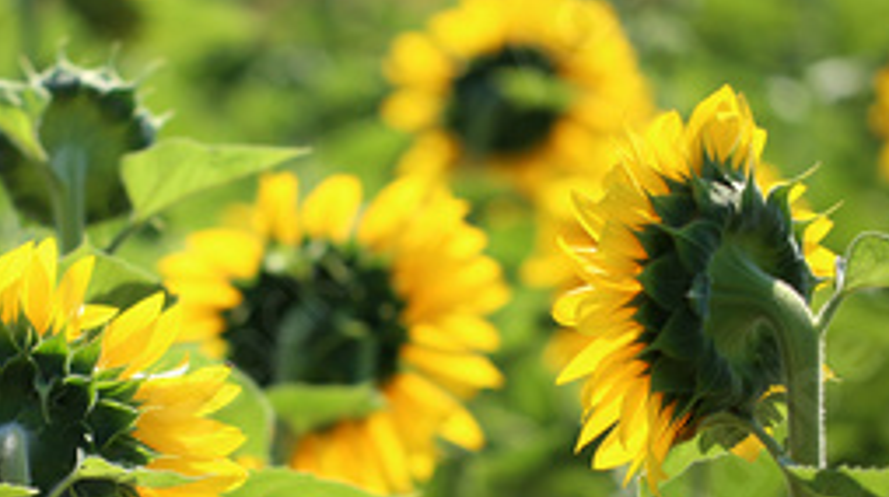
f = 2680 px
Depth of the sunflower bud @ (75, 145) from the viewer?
I'd say 1.12 m.
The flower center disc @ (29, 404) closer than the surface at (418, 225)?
yes
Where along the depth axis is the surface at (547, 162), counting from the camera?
About 2.03 m.
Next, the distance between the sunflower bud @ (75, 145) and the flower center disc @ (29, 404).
approx 0.19 m
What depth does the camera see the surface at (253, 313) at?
Maybe 1.33 m.
